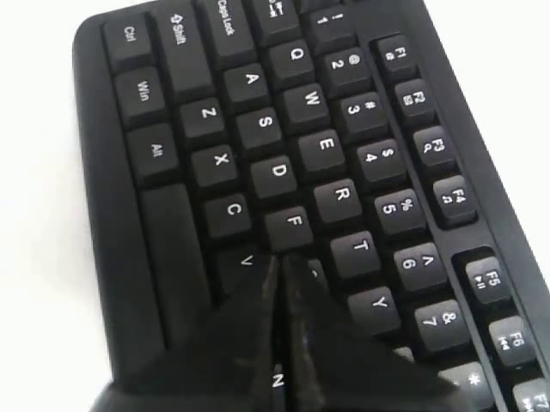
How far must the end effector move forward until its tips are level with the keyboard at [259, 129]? About 0.051m along the axis.
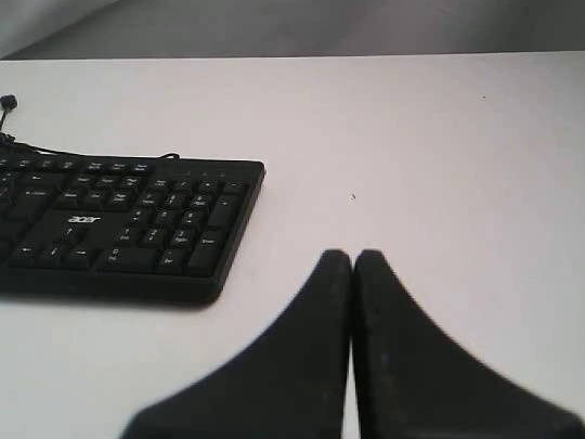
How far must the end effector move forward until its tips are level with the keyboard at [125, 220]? About 0.243m along the axis.
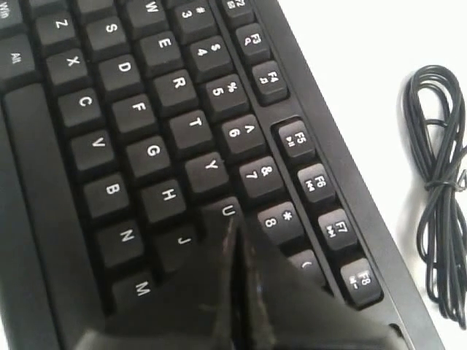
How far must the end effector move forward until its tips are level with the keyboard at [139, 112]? About 0.042m along the axis.
